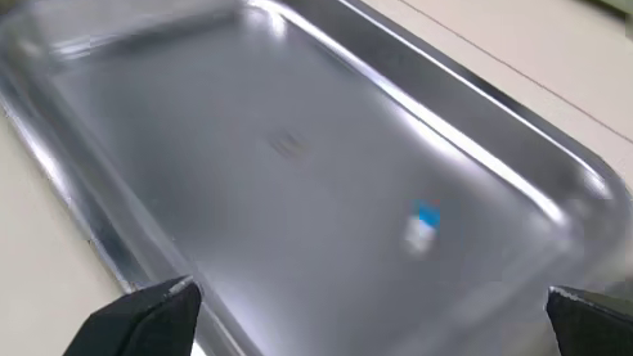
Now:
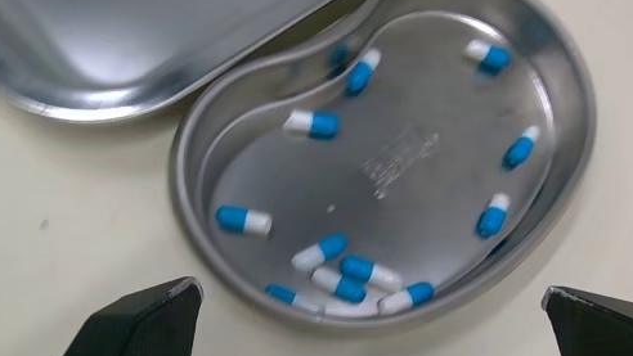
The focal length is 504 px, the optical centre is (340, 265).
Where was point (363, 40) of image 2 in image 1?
hidden
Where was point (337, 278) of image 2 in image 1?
out of view
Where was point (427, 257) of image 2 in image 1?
out of view
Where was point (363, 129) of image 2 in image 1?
out of view
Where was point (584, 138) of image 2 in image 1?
out of view
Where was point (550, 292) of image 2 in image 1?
on the gripper
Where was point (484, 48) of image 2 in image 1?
out of view
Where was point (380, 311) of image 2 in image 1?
out of view
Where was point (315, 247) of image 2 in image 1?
out of view
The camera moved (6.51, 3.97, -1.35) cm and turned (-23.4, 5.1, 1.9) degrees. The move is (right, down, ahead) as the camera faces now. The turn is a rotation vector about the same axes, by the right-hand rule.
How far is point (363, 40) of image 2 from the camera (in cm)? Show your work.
In image 1: hidden, so can't triangulate
Depth ≈ 20.6 cm
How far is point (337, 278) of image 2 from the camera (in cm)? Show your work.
In image 1: out of view, so can't triangulate
Depth ≈ 18.5 cm
